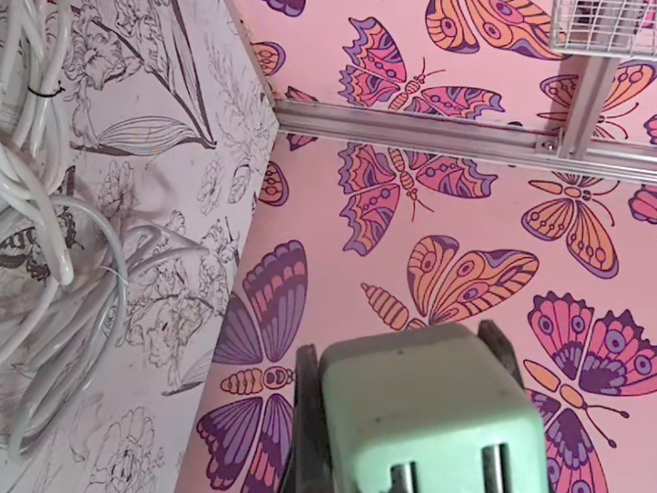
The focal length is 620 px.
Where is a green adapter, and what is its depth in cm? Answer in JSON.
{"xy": [430, 418], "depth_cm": 12.1}
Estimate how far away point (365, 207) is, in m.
0.839
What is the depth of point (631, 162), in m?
0.783
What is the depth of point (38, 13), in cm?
38.9
